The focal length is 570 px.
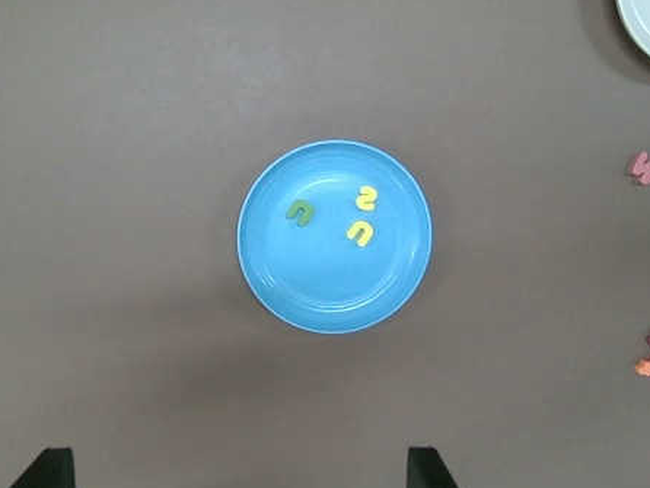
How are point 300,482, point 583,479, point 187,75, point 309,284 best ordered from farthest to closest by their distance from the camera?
point 583,479 > point 300,482 > point 309,284 > point 187,75

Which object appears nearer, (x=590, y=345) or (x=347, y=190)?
(x=347, y=190)

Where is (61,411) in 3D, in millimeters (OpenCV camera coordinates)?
(-286, 183, 590)

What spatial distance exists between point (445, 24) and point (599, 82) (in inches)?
6.89

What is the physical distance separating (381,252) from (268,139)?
0.17 metres

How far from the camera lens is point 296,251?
58.9 cm

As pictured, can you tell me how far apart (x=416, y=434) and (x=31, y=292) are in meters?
0.45

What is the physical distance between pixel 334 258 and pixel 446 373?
7.26 inches

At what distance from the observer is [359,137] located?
1.923 feet

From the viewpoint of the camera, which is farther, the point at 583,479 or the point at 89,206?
the point at 583,479

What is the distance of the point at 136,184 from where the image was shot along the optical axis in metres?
0.56

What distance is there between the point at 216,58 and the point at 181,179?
12.6cm

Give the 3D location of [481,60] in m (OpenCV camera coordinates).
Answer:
(0.159, -0.187, 0.590)

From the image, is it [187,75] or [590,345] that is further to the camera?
[590,345]

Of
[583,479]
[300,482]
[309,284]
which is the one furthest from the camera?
[583,479]

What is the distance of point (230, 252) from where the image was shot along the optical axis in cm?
58.7

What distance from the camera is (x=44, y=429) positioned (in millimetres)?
590

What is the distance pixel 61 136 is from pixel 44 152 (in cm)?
2.4

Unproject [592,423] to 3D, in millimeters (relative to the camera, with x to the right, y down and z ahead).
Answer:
(305, 206, 669)

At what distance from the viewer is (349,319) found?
1.957 ft

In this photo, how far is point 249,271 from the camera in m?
0.57

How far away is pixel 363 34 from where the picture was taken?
57.0 cm

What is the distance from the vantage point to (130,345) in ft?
1.93
